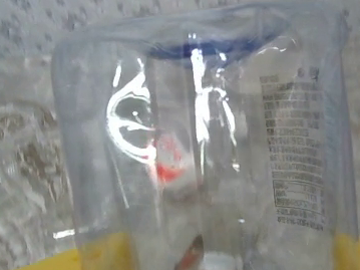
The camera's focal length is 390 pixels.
Query: Tell me the distance from the camera to the spot at pixel 338,8.
Result: 50.6 cm
Query: ok so the spot at pixel 137,4 and the spot at pixel 51,50, which one is further away from the camera in this shot
Result: the spot at pixel 51,50
Query: Which sits in front relative to the camera, the spot at pixel 354,45 or the spot at pixel 88,21?
Result: the spot at pixel 354,45
Query: Tell me how much more distant the spot at pixel 10,5 is than the spot at pixel 42,216.
Result: 12.1 cm
